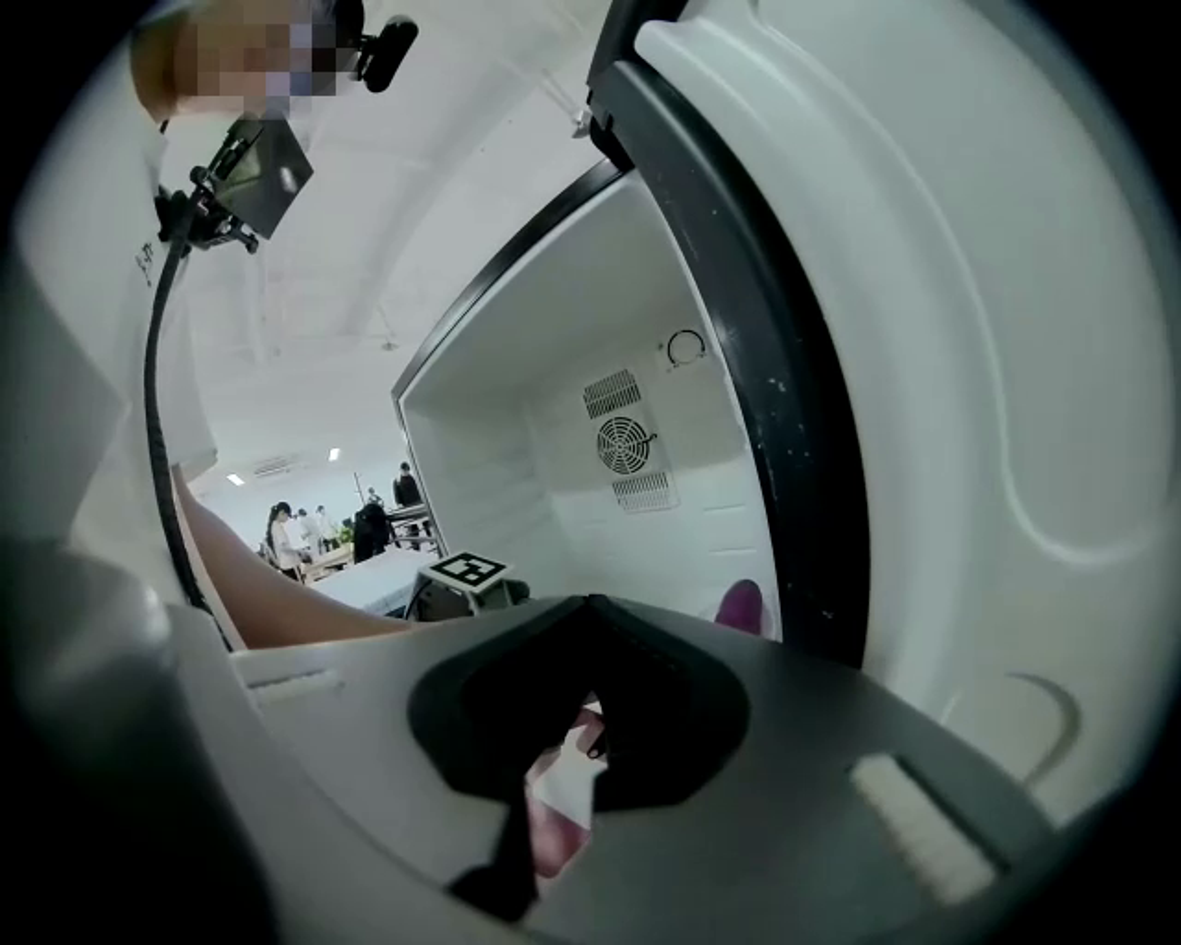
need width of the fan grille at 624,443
77 millimeters
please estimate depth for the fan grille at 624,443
403 millimeters
